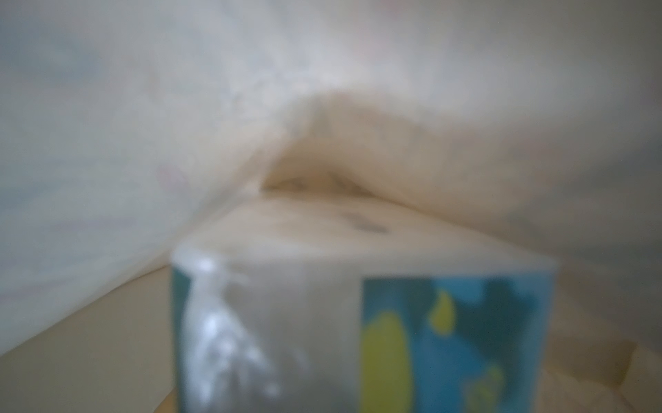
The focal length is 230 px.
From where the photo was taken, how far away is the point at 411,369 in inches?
2.45

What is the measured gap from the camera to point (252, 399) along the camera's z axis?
0.059 m

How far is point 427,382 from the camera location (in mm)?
61

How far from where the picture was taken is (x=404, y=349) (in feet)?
0.208

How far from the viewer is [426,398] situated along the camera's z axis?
6.0cm

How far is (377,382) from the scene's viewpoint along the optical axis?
0.059 metres

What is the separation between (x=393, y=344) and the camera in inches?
2.51
